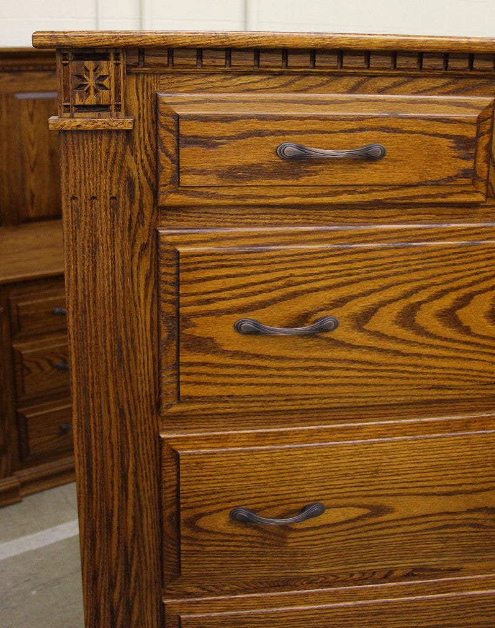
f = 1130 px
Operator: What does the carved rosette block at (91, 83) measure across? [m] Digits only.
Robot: 0.08
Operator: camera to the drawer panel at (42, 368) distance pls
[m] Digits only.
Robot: 2.70
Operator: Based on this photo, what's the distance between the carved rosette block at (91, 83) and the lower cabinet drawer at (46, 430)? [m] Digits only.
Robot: 1.42
